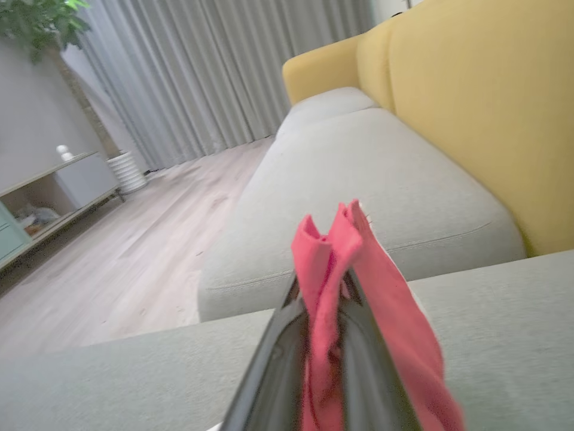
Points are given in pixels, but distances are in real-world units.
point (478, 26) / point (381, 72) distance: 3.1ft
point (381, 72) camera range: 4.5ft
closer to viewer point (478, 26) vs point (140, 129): point (478, 26)
